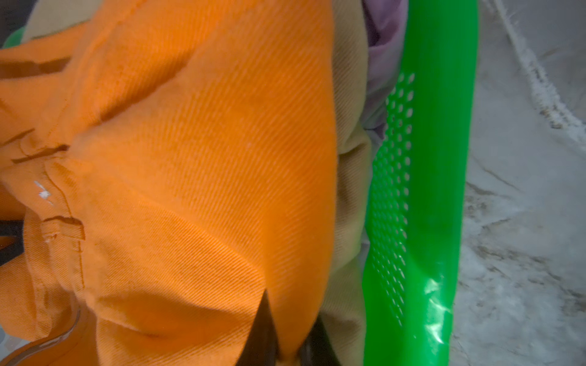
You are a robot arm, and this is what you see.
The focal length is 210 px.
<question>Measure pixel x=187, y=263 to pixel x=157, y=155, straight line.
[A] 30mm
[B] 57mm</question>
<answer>[B] 57mm</answer>
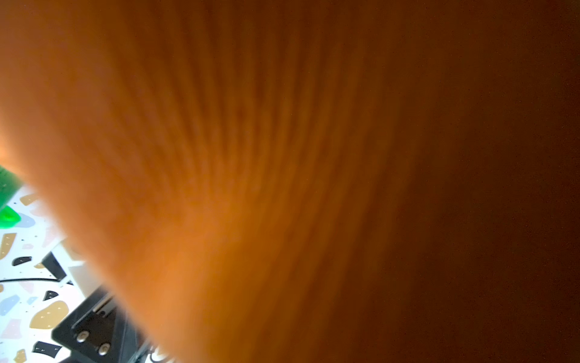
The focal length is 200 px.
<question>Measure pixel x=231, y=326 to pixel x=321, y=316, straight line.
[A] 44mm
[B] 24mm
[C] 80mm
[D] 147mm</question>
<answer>[B] 24mm</answer>
